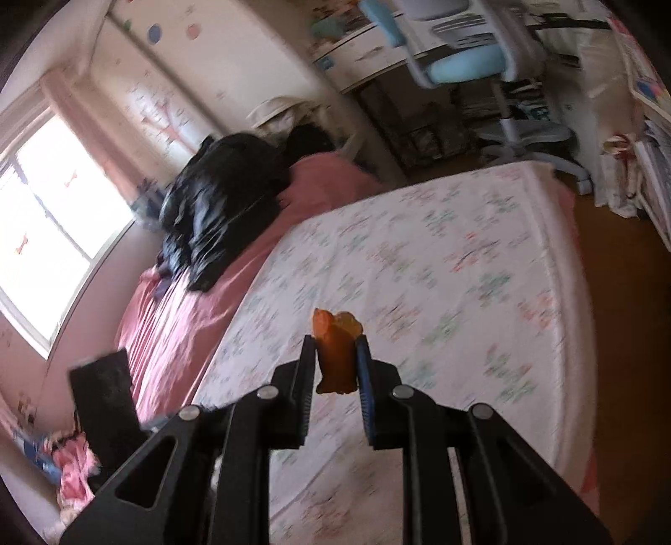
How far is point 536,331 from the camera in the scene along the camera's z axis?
0.491 ft

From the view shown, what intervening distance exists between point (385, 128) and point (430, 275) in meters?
1.152

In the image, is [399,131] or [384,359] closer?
[384,359]

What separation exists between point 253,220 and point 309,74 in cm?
74.7

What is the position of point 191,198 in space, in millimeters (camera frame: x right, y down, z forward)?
(-442, -257, 674)

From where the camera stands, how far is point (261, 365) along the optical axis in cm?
33.2

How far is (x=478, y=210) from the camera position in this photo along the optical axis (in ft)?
0.865

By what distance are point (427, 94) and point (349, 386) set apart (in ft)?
5.261

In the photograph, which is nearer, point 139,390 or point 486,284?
point 486,284

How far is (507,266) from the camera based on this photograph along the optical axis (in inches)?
7.89

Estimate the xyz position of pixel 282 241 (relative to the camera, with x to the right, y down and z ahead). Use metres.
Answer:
(-0.112, -0.088, 0.540)

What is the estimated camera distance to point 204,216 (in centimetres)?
63.3

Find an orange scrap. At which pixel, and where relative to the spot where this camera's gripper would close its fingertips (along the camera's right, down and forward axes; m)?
(335, 352), offset (-0.001, -0.005, -0.017)

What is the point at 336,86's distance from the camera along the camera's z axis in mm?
873

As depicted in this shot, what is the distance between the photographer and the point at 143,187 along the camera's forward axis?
1.168 m

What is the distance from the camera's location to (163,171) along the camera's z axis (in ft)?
4.655

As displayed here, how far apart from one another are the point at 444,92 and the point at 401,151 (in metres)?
0.478

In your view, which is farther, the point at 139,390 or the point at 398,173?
the point at 398,173
